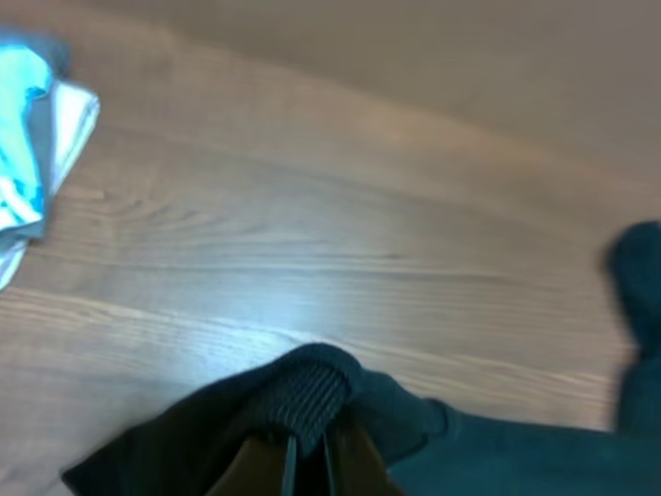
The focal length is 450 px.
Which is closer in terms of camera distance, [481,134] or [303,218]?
[303,218]

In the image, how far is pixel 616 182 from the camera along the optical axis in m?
0.792

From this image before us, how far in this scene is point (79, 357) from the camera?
0.431 metres

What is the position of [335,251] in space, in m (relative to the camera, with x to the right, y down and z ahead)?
(0.005, 0.004, 0.565)

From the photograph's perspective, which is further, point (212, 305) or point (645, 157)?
point (645, 157)

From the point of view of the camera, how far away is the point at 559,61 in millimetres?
582

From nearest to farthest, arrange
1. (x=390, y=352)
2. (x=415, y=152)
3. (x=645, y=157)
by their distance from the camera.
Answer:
(x=390, y=352)
(x=415, y=152)
(x=645, y=157)

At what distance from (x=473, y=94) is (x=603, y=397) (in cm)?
46.8

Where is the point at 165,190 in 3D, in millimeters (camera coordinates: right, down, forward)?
(-192, -67, 513)

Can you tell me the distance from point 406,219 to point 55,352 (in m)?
0.444

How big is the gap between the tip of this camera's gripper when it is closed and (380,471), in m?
0.038

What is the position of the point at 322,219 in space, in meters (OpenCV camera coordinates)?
(-0.010, -0.036, 0.573)

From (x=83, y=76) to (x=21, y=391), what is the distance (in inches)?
14.19

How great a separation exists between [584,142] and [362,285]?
18.37 inches

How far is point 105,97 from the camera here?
1.711 feet

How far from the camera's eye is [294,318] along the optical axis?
0.520 metres

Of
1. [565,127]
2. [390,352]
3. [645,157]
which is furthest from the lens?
[645,157]

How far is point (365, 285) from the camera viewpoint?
565mm

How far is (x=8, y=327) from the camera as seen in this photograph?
1.369 feet

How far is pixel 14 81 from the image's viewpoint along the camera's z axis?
398 mm

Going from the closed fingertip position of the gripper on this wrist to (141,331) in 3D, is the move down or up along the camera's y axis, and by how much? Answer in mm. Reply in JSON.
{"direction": "down", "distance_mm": 53}

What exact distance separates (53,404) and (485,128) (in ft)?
2.258

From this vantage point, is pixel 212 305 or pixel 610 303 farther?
pixel 610 303

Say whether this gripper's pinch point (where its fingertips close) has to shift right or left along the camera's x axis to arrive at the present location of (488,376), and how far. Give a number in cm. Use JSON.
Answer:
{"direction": "right", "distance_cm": 20.8}

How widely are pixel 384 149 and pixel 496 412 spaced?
38.0 cm

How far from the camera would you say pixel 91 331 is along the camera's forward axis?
0.442 meters

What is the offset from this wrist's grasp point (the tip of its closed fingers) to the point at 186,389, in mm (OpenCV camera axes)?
(-145, 113, 362)
